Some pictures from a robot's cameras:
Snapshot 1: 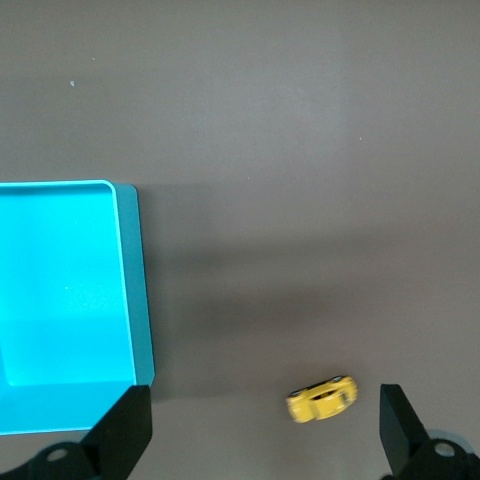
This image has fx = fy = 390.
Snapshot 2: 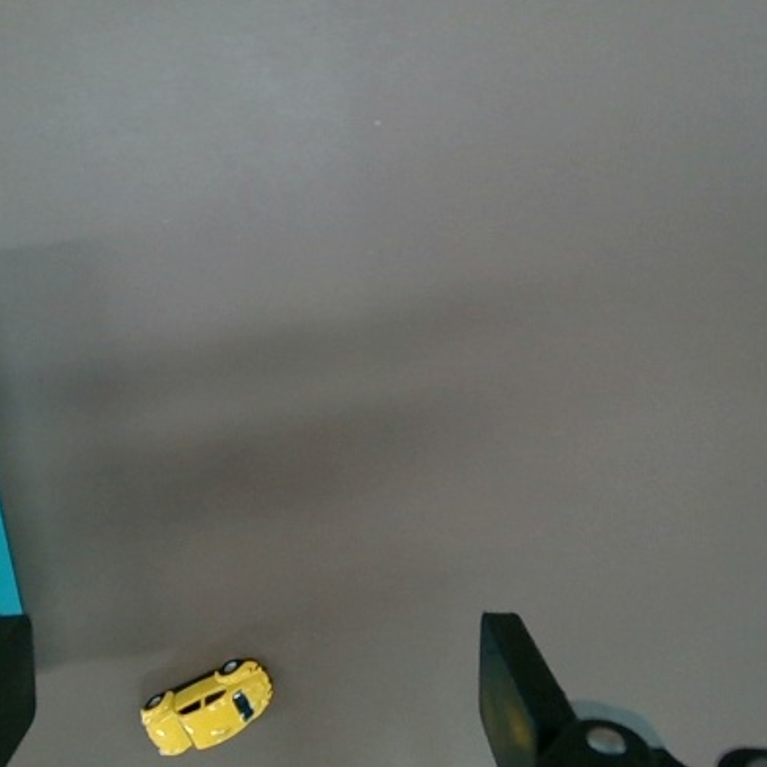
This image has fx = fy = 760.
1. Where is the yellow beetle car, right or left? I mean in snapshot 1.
right
